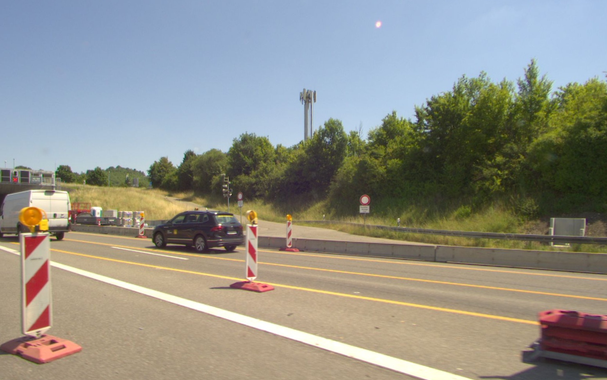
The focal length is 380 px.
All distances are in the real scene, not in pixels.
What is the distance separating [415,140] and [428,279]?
27150 mm

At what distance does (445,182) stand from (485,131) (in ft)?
15.4

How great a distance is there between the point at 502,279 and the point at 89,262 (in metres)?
11.7

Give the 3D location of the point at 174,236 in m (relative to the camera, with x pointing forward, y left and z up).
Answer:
(15.92, 5.47, -1.88)

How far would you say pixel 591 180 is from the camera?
22871mm

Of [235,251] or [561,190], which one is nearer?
[235,251]

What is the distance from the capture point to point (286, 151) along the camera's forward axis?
67.7 metres

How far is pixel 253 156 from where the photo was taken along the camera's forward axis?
6633 cm

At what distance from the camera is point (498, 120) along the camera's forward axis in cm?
2999

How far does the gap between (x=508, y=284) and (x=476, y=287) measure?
33.9 inches

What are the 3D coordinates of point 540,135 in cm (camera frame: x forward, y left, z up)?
(2788, -1647, 364)

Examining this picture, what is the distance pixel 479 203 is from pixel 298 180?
95.1ft

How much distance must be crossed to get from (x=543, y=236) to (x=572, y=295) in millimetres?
16141

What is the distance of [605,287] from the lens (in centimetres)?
889

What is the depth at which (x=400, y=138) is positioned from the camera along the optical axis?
1729 inches

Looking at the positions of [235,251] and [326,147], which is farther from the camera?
[326,147]

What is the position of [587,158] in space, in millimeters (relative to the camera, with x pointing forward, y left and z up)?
(23222, -16352, 1721)

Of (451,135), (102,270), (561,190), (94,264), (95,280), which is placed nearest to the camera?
(95,280)

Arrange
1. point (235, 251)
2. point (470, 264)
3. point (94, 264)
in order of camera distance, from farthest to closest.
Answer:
1. point (235, 251)
2. point (470, 264)
3. point (94, 264)

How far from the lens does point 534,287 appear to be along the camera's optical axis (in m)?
8.73

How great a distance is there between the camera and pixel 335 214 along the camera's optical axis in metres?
42.7

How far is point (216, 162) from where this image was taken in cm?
7627
